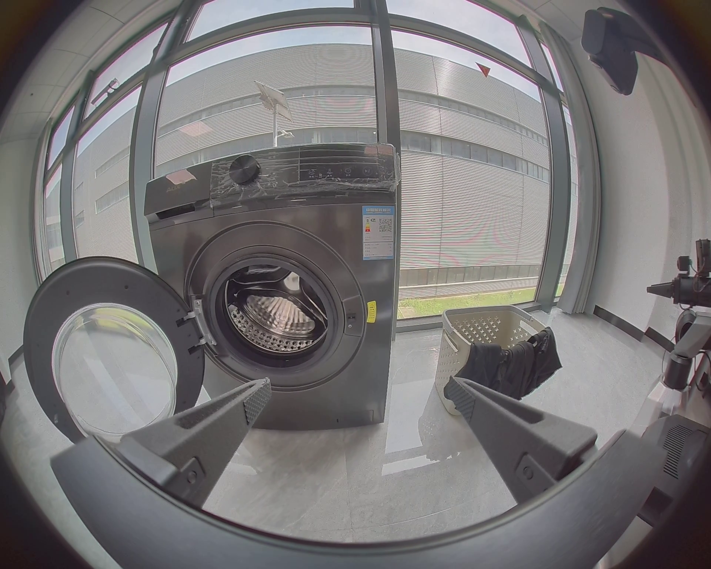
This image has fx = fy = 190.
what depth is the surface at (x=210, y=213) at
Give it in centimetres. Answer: 32.7 cm
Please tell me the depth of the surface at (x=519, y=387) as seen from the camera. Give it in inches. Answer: 18.9 in
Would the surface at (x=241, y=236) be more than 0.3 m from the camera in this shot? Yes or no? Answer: yes
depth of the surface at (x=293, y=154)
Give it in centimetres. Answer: 31.7 cm
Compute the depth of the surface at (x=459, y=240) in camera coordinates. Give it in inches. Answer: 43.1 in
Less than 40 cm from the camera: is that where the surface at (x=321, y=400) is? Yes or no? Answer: no
